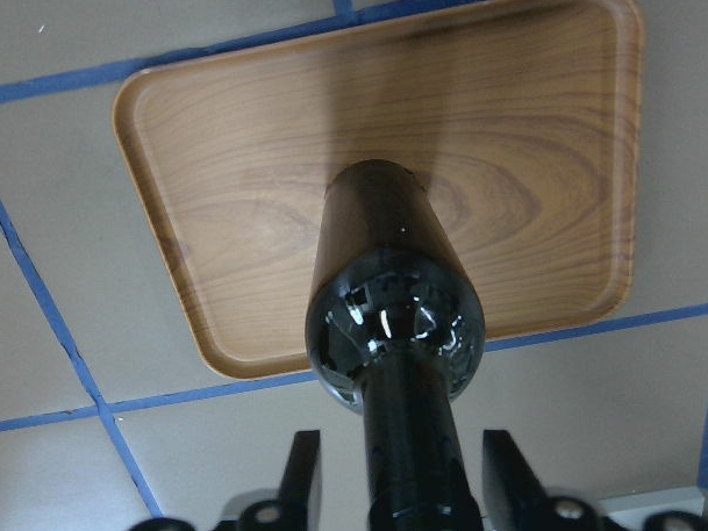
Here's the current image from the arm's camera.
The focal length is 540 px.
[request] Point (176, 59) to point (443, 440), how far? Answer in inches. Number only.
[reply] 10.5
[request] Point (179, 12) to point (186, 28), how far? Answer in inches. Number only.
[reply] 0.3
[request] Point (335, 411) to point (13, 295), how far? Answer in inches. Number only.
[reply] 9.8
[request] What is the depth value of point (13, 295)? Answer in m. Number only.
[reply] 0.377
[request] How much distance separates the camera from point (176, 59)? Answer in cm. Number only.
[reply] 31.3
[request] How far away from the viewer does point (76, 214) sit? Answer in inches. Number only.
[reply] 13.9
